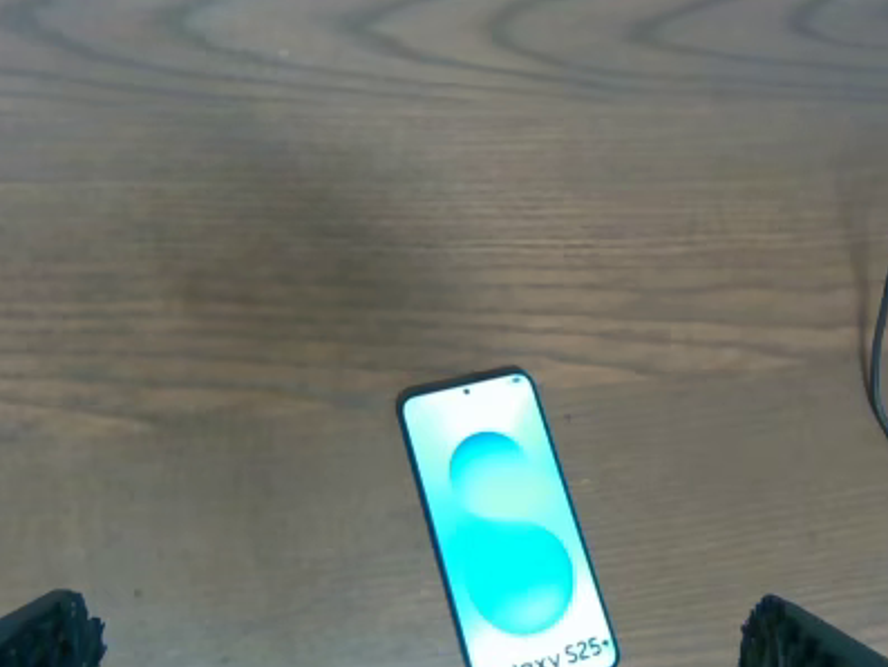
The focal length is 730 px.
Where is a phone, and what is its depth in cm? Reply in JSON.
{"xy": [513, 556], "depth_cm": 36.2}
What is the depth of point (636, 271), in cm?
43.9
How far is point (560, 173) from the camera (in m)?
0.451
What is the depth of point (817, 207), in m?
0.482
